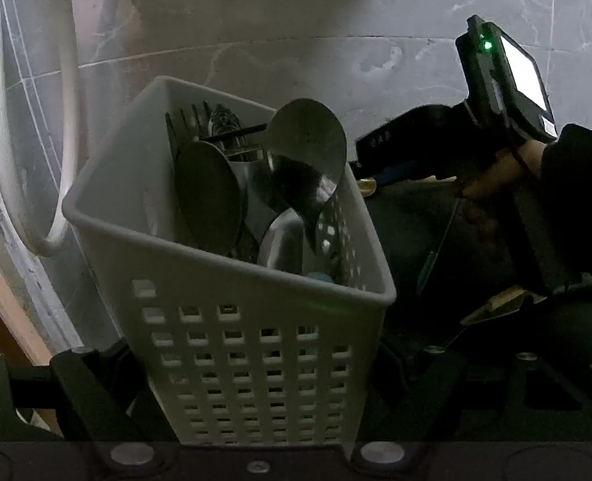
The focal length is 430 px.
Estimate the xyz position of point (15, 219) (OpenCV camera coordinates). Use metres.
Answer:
(-0.220, -0.015, 0.285)

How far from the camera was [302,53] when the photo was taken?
398 mm

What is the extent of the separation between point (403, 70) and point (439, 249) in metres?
0.194

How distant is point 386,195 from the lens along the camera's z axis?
40.1cm

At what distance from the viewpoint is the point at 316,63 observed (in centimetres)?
40.4

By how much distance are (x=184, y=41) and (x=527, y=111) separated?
0.328 metres

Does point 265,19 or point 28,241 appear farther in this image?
point 265,19

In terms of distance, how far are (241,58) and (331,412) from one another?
37.2cm

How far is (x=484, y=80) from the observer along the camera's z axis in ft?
0.776

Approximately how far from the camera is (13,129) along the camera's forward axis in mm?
409

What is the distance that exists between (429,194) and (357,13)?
190mm

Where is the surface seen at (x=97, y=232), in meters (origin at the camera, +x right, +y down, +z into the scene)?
(-0.043, -0.002, 0.085)

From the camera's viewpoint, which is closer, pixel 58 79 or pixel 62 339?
pixel 58 79

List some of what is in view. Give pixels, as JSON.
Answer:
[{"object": "fork", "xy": [191, 121]}, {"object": "white caddy", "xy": [231, 269]}]

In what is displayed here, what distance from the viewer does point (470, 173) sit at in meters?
0.289

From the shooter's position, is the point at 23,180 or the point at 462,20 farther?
the point at 23,180

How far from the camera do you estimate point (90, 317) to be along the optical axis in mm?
599

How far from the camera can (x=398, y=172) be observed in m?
0.345
